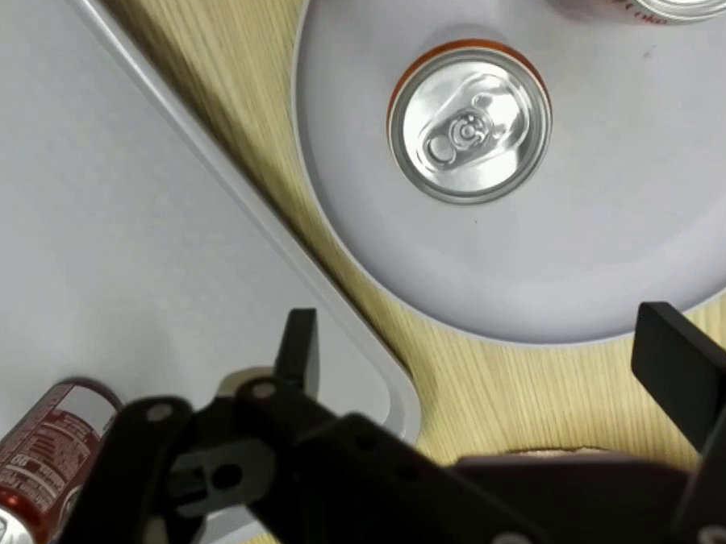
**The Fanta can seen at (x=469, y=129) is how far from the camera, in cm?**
~19.9cm

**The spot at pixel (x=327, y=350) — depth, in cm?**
~36.6cm

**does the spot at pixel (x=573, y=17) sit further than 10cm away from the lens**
yes

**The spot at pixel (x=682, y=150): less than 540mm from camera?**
yes

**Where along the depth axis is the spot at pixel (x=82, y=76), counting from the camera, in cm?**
~30.6cm

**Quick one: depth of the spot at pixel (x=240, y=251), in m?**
~0.342m

